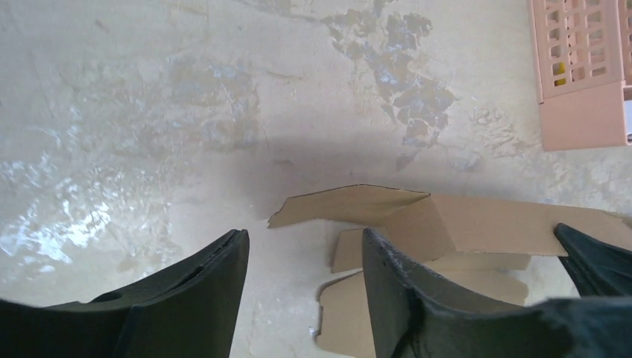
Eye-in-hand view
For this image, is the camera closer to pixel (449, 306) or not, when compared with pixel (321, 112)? yes
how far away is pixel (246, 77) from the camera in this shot approximately 28.2 centimeters
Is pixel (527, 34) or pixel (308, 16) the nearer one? pixel (308, 16)
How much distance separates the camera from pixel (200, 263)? approximately 9.7 centimeters
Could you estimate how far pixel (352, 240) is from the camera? approximately 30.1 centimeters
